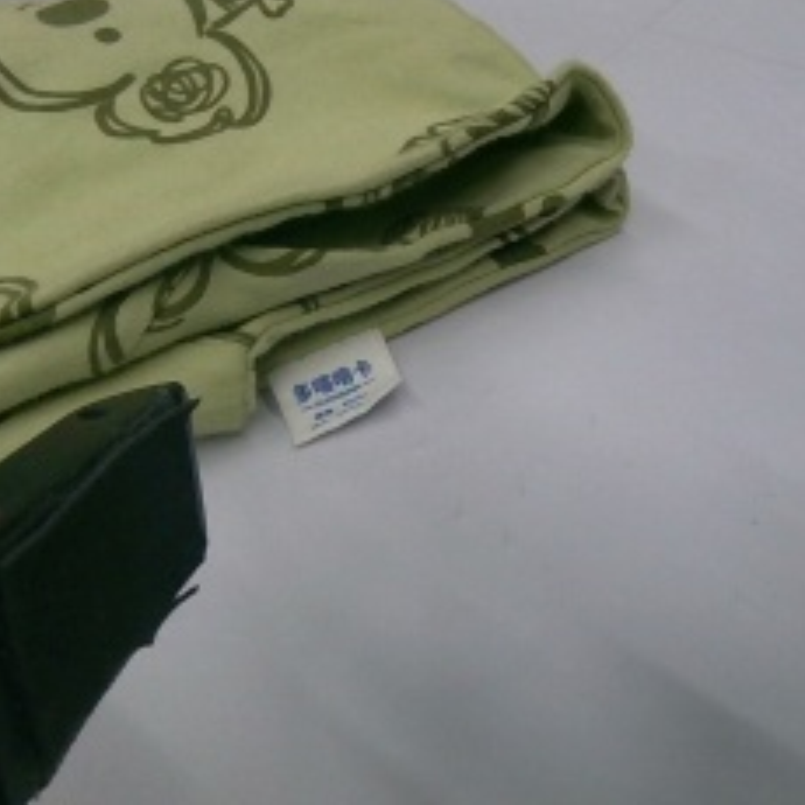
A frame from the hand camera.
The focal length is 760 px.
- Suppose you stand behind the camera facing the same way. Which shoulder, left or right, is the folded green garment at x=120, y=190 farther from?
= right
- Does the part of the folded green garment at x=120, y=190 fall inside the right half of the frame?
= no
